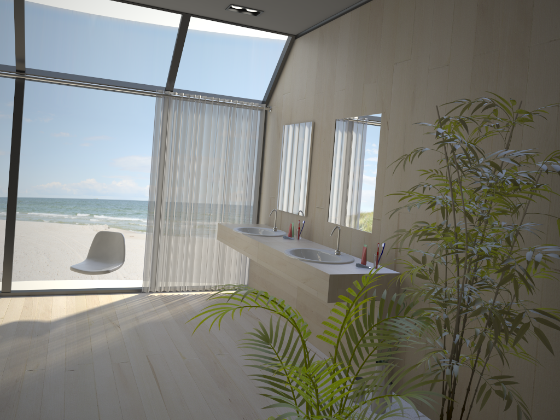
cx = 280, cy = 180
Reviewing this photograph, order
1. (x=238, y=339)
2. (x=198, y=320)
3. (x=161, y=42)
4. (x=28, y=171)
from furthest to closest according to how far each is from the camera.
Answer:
1. (x=161, y=42)
2. (x=28, y=171)
3. (x=198, y=320)
4. (x=238, y=339)

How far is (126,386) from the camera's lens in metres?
2.94

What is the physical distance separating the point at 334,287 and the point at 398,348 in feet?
2.07

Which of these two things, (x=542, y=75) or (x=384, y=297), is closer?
(x=384, y=297)

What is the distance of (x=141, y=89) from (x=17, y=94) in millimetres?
1122

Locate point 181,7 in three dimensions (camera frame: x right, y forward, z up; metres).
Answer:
(-0.87, 4.29, 1.54)

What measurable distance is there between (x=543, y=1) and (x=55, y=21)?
14.3m

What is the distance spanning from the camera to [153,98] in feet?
48.6

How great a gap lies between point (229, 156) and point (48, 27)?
11160 mm

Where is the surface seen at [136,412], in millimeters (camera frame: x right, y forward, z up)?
(-784, 2653, -1267)

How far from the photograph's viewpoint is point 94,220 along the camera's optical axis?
14466mm

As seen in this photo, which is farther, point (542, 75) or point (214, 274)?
point (214, 274)

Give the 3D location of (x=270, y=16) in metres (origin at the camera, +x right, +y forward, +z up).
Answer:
(-0.09, 4.35, 1.48)

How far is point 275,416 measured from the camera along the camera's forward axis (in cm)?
272

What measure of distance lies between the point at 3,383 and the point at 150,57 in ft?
42.9

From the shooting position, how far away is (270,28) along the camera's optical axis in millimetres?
4704

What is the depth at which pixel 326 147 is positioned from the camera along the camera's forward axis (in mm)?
4182

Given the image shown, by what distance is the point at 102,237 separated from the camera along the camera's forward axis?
4.62 metres

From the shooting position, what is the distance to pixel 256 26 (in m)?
4.69

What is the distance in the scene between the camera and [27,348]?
3391mm

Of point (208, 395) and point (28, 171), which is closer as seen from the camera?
point (208, 395)

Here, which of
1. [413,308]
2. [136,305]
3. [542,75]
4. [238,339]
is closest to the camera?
[542,75]

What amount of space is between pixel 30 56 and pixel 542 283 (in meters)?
14.5
